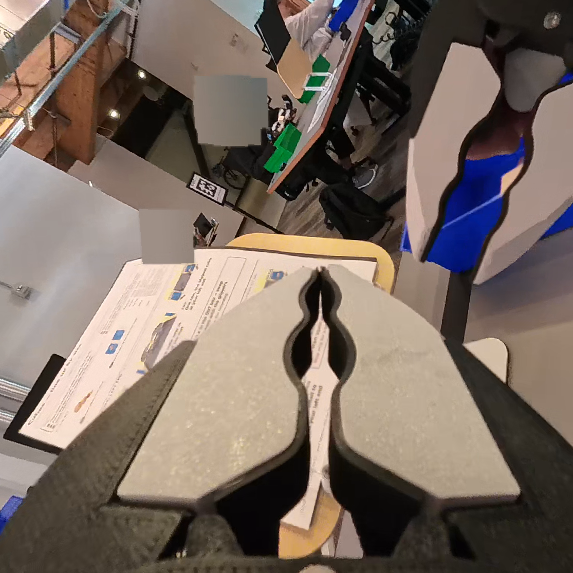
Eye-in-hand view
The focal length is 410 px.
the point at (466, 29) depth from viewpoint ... 17.1 cm
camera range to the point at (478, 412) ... 7.3 cm
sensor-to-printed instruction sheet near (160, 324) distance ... 53.7 cm
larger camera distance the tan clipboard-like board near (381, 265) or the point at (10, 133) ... the point at (10, 133)
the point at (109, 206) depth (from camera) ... 482.7 cm
